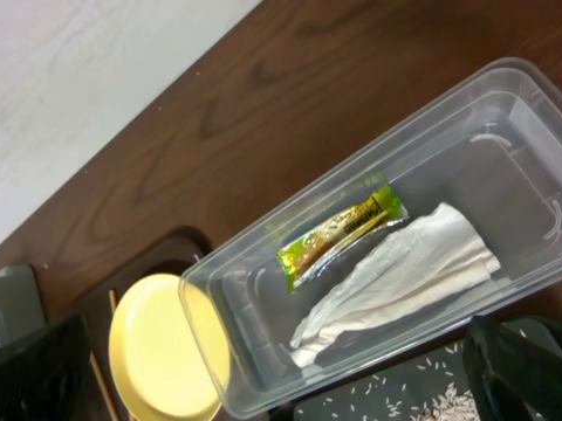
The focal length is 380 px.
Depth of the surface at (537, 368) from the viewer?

roughly 72 millimeters

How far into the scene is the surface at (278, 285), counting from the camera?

roughly 409 millimeters

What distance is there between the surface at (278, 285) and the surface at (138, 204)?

roughly 236 millimeters

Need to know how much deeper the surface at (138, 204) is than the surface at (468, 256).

roughly 202 millimeters

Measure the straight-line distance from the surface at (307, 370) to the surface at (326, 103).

roughly 273 millimeters

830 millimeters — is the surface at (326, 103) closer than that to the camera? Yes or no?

yes

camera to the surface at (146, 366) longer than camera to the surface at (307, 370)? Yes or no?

yes

